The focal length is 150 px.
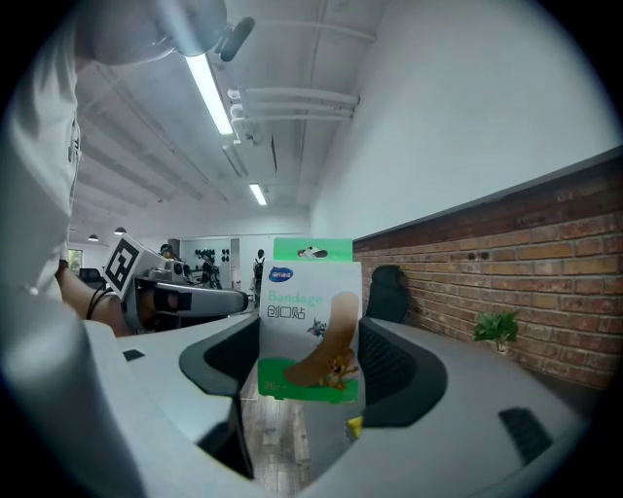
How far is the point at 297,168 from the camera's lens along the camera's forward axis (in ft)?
10.20

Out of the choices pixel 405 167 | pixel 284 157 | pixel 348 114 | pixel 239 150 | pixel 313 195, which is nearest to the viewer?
pixel 405 167

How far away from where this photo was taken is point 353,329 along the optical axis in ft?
0.26

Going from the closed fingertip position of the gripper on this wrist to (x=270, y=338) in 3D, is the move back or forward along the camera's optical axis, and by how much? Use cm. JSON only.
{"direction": "back", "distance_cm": 2.6}

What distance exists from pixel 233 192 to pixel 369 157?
4.56 m

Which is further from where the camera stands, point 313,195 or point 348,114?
point 313,195

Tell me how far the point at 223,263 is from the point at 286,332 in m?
6.54

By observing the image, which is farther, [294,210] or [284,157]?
[294,210]

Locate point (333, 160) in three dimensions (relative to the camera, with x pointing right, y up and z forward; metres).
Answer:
(0.339, 1.380, 2.184)

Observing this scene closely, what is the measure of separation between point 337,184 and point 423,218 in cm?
162.5

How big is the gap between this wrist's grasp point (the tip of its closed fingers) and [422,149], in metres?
0.97

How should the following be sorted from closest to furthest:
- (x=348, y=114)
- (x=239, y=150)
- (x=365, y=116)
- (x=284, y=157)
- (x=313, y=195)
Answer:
(x=365, y=116) → (x=348, y=114) → (x=239, y=150) → (x=284, y=157) → (x=313, y=195)

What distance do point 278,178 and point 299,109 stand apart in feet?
7.32

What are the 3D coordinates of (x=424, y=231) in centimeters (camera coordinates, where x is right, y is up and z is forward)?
(72.5, 8.7, 80.9)

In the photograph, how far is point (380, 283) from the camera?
3.788ft

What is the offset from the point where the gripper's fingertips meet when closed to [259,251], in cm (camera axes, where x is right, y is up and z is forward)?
(-171.1, -14.3, 446.1)

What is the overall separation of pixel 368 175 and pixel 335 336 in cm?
141.3

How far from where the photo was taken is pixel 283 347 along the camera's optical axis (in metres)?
0.08

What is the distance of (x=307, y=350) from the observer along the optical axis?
0.08m

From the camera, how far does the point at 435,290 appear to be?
719 millimetres

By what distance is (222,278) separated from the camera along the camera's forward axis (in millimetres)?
5442

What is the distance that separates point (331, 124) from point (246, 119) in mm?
1207

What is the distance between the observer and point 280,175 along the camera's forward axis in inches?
130.84

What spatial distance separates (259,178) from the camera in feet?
9.07

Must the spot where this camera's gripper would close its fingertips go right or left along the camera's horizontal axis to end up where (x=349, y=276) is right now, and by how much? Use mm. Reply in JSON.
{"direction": "right", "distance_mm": 31}

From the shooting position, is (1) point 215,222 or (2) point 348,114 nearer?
(2) point 348,114

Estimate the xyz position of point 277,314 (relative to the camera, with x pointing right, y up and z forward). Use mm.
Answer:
(-22, -44, 86)
